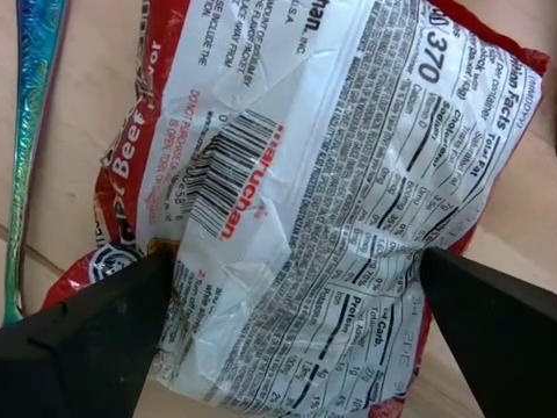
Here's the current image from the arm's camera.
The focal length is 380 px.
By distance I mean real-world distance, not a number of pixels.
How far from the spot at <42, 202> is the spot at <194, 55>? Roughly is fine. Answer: around 0.07 metres
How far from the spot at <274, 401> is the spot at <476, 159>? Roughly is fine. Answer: around 0.08 metres
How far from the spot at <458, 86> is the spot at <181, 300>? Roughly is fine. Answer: around 0.08 metres
